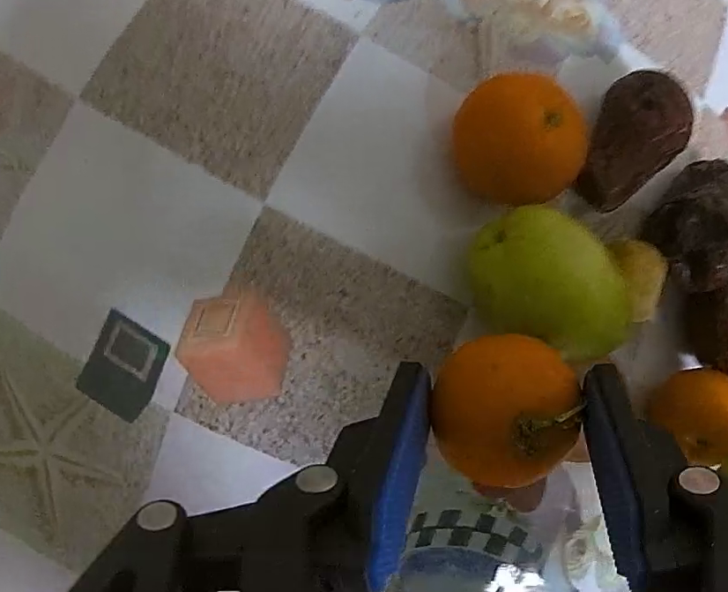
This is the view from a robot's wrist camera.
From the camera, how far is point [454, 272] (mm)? 156 millimeters
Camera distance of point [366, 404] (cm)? 14.7 centimeters
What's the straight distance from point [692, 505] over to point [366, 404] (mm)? 93 millimeters
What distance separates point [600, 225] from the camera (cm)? 16.8 centimeters
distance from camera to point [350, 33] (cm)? 15.3 centimeters
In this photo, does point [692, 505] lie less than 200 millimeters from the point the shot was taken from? Yes
